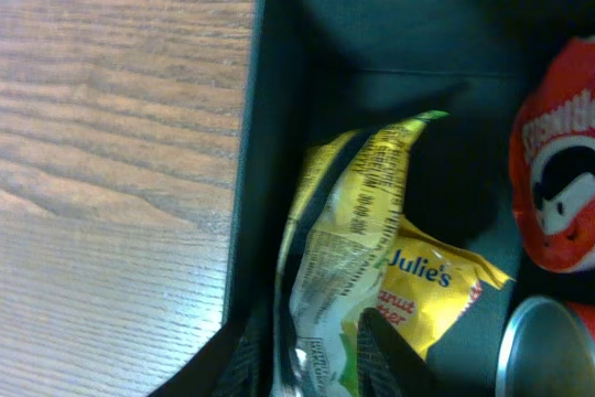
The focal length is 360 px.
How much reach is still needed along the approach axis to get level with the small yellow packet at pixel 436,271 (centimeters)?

3.0 cm

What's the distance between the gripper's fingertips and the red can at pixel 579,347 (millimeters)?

77 mm

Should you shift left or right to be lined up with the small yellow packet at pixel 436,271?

right

